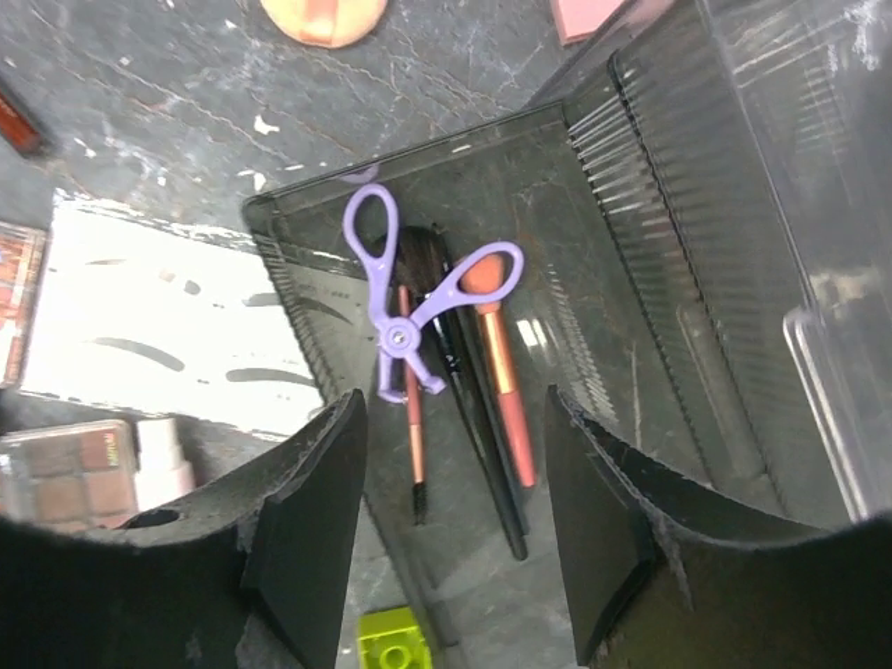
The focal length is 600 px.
<question>With y growing downward, would a filter keeping objects whose y is smaller than the y of the purple curler at (400, 328) keep the lip gloss at (10, 117)? Answer in JSON.</question>
<answer>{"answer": "yes"}</answer>
<question>In this photo, which edge of the lip gloss at (10, 117) faces toward the purple curler at (400, 328): right or left? Answer in JSON.</question>
<answer>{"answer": "right"}</answer>
<question>Someone who gets it wrong says the lip gloss at (10, 117) is on which side of the gripper in the camera view, right or left? Answer in JSON.</question>
<answer>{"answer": "right"}</answer>
